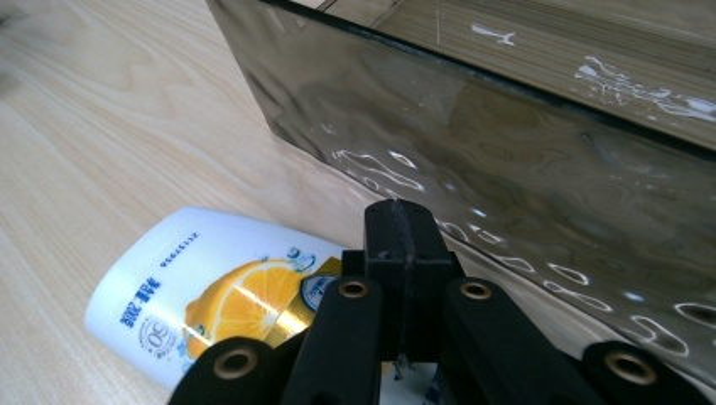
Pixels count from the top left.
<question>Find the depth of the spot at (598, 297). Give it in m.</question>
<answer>Approximately 0.105 meters.</answer>
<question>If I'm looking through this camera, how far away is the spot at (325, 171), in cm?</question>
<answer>Estimated at 16.0 centimeters.</answer>
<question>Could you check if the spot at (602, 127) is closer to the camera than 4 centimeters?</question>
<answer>No.</answer>
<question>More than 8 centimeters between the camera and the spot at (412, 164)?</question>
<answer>Yes.</answer>
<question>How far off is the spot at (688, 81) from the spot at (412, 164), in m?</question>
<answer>It's about 0.141 meters.</answer>
